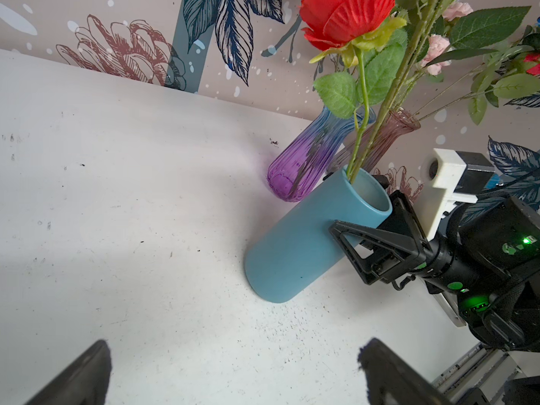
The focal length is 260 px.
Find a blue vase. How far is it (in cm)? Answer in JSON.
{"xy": [294, 255], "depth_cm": 33.2}
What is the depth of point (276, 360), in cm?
35.7
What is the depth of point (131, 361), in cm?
28.4
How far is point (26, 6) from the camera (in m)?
0.448
